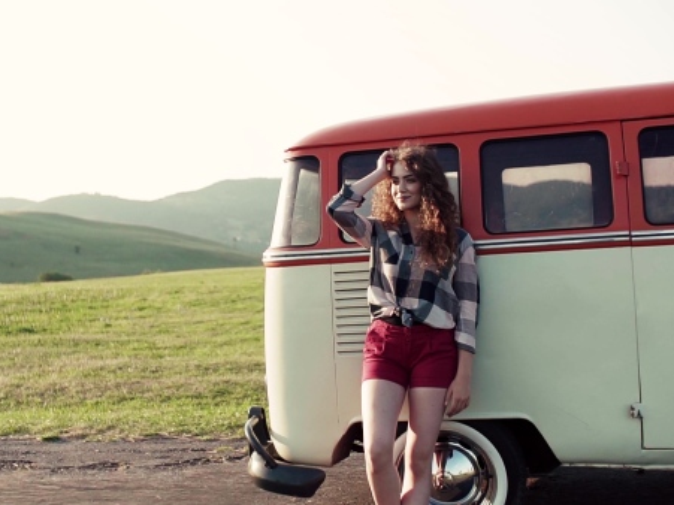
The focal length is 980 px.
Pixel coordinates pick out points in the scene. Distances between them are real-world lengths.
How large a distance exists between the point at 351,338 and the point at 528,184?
4.71 feet

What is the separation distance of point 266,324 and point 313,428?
737mm

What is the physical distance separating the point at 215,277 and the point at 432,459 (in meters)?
37.3

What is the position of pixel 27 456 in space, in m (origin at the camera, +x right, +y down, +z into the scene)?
(-3.00, 1.98, 9.42)

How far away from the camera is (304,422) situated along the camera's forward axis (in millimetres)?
6270

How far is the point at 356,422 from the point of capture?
6151mm

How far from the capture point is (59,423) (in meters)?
11.5

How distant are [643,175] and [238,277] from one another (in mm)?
36156

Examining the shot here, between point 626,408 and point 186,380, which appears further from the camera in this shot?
point 186,380

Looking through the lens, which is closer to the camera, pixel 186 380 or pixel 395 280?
pixel 395 280

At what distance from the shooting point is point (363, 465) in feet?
28.1

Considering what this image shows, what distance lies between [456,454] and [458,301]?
109 cm

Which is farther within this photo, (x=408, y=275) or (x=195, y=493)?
(x=195, y=493)

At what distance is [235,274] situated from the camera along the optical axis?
4553cm

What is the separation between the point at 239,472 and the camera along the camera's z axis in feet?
27.7

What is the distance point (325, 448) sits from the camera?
245 inches

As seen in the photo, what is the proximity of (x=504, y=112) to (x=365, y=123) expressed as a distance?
877 mm

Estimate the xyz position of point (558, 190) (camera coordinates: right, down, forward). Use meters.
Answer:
(1.33, -0.37, 6.00)

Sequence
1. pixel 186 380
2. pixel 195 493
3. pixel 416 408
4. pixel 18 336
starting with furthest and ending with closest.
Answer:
pixel 18 336
pixel 186 380
pixel 195 493
pixel 416 408

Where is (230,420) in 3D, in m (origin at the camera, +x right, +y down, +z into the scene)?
(-1.22, 1.93, 11.28)

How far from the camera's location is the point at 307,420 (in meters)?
6.26

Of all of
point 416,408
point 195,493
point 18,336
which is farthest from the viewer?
point 18,336

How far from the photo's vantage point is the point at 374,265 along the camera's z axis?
567cm
